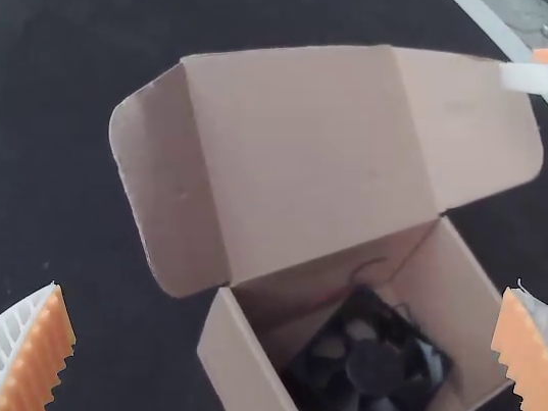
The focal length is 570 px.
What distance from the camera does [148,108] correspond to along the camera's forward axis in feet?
0.82

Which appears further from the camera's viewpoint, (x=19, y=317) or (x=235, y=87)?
(x=235, y=87)

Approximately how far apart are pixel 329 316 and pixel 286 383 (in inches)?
2.56

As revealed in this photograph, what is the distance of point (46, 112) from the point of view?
46.1 centimetres

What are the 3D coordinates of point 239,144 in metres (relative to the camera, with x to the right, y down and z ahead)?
(-0.019, -0.034, 0.311)

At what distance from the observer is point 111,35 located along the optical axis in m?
0.56

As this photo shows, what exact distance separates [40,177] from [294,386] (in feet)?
0.83

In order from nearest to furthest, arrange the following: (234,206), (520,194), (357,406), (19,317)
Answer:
(19,317)
(234,206)
(357,406)
(520,194)

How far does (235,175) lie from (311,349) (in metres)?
0.14

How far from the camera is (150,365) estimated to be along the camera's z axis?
0.35m

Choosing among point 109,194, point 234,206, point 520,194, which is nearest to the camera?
point 234,206

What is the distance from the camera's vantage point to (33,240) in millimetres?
380

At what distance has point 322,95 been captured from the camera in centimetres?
34.4

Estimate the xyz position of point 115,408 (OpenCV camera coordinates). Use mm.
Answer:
(-101, 128, 322)

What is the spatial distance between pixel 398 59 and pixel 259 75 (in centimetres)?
11.6

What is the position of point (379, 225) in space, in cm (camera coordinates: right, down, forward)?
(6.7, 1.3, 35.5)

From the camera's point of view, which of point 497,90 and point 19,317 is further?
point 497,90

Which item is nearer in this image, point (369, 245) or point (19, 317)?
point (19, 317)

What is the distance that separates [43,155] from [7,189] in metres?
0.05

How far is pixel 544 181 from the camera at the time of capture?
615 mm

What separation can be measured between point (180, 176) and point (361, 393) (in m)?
0.19

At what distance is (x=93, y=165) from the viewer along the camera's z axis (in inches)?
17.32

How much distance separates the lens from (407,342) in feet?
1.27
